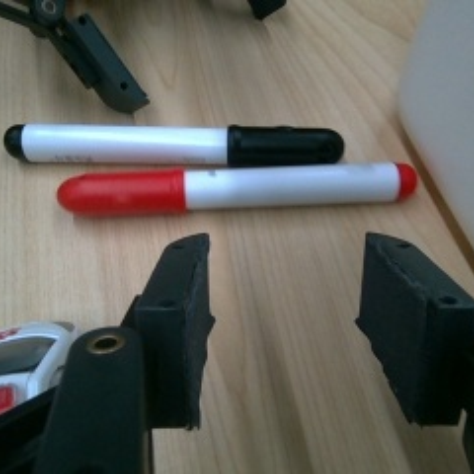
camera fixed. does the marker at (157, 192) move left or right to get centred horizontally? Right
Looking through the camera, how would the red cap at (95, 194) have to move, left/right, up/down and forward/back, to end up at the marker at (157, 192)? Right 0.022 m, up 0.001 m, forward 0.002 m
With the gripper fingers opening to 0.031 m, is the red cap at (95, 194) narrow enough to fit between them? Yes
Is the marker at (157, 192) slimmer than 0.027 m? Yes
